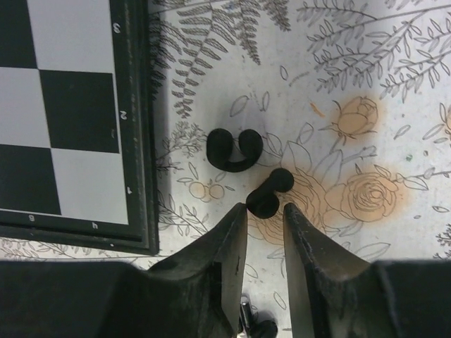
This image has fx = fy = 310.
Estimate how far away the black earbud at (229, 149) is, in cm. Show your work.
Actual span ≈ 2.6 cm
Edges: (207, 149), (262, 151)
Span in pixels = √((262 - 207)² + (151 - 149)²) = 55 px
Distance = focal length · actual span / span in pixels = 310 · 2.6 / 55 = 14.7 cm
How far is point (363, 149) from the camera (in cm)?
14.4
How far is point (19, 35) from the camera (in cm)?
12.9
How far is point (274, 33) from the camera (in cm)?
13.5
